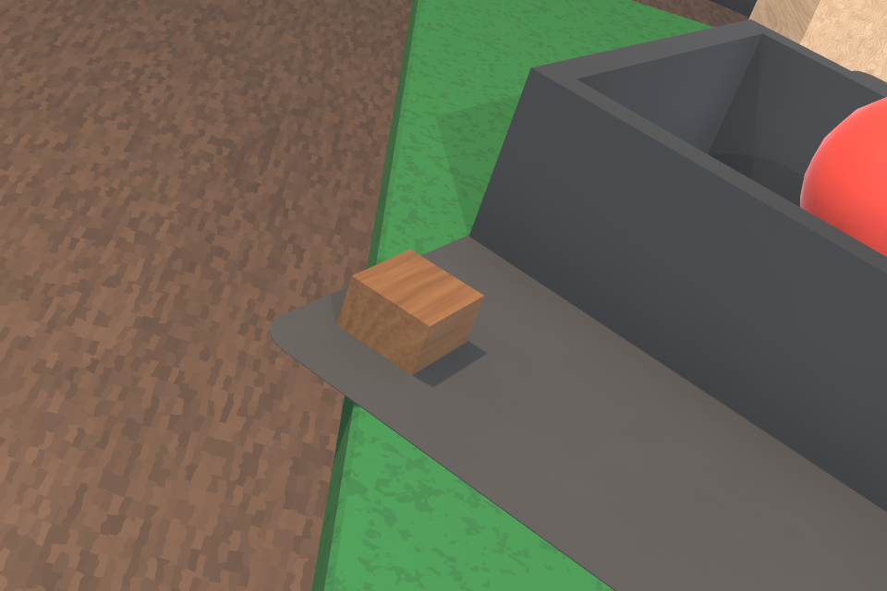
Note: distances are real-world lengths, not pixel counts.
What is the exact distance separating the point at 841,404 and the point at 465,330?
131 mm

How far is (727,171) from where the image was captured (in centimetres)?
46.9

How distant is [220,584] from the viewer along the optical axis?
1.198 m

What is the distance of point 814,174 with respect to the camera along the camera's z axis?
0.472 metres

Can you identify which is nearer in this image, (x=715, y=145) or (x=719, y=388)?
(x=719, y=388)

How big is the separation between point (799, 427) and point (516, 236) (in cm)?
12.9

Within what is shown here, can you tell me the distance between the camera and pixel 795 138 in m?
0.638

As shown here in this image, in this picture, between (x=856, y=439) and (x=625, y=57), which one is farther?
(x=625, y=57)

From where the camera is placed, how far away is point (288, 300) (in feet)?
5.335

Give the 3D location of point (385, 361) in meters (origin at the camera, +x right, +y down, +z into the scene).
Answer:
(-0.019, 0.022, 0.440)

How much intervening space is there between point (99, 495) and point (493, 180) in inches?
32.93

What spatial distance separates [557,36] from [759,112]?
0.172 m

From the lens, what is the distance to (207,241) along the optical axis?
1.683 meters

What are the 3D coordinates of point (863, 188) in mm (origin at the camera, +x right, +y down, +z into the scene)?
(142, -36, 450)

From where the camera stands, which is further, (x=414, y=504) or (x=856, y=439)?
(x=856, y=439)

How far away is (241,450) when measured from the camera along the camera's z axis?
1363 millimetres

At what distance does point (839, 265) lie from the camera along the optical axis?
0.444 metres
